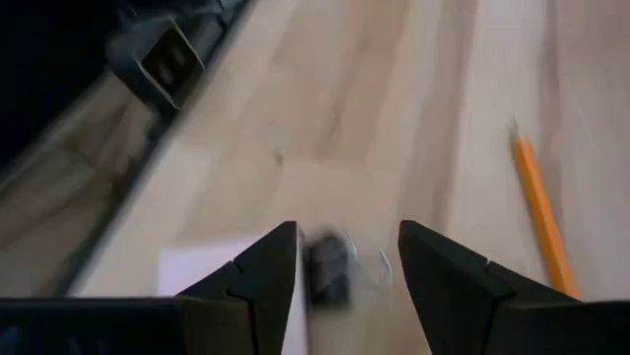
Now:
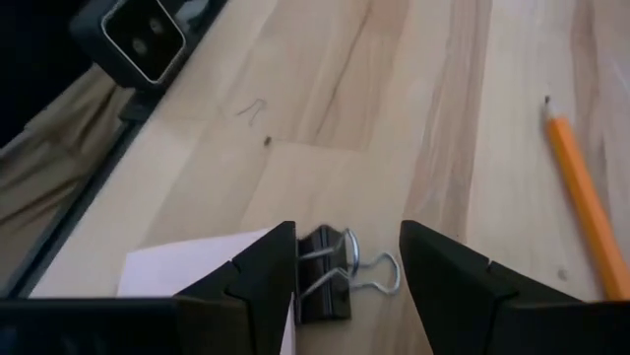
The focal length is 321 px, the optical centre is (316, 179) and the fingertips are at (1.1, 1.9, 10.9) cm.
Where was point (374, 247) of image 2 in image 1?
[371, 248]
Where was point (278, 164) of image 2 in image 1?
[289, 177]
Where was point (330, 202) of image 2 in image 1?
[333, 209]
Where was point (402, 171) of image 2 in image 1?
[394, 182]
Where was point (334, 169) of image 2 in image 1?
[336, 181]
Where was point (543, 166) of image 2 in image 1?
[509, 177]
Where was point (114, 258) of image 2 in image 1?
[151, 260]
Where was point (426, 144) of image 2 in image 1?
[414, 160]
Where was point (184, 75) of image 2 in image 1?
[201, 98]
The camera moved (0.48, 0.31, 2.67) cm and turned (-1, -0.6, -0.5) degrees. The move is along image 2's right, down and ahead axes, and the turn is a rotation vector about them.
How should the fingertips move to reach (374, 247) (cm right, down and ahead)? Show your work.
Same point in image 1: (371, 248)
Lens distortion: small
Corrected for the turn = (371, 248) rotated by (1, 0.6, 0.5) degrees = (374, 243)
Parallax in y = 243 - 247 = -4 px, too small to triangulate
Depth by eye ≈ 12.6 cm
Right of the camera = (x - centre x) × depth / focal length = (374 - 316) × 12.6 / 321 = 2.3 cm
Down from the camera = (y - centre y) × depth / focal length = (247 - 179) × 12.6 / 321 = 2.7 cm
From the fingertips = (right, down, depth) - fingertips = (2.3, 2.7, 12.6) - (1.1, 1.9, 10.9) = (1.2, 0.8, 1.7) cm
Would closing now pinch that exact spot? maybe
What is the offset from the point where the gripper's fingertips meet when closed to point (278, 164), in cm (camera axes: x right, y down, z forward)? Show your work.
Same point in image 1: (289, 177)
Lens distortion: small
Corrected for the turn = (289, 177) rotated by (1, 0.6, 0.5) degrees = (292, 171)
Parallax in x = 292 - 278 = 14 px
Pixels from centre = 292 - 316 = -24 px
Depth = (focal length × move right - pixels from centre × move ahead) / parallax = (321 × 0.48 - (-24) × 2.67) / 14 = (154.08 - (-64.08)) / 14 = 218.16 / 14 = 15.6 cm
Right of the camera = (x - centre x) × depth / focal length = (278 - 316) × 15.6 / 321 = -1.8 cm
Down from the camera = (y - centre y) × depth / focal length = (164 - 179) × 15.6 / 321 = -0.7 cm
From the fingertips = (right, down, depth) - fingertips = (-1.8, -0.7, 15.6) - (1.1, 1.9, 10.9) = (-2.9, -2.6, 4.7) cm
Would closing now pinch that exact spot? no
